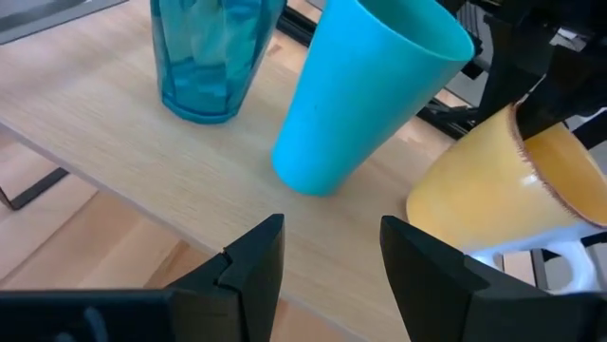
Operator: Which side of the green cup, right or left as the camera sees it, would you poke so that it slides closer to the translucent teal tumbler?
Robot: Right
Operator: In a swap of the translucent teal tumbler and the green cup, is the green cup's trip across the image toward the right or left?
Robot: Left
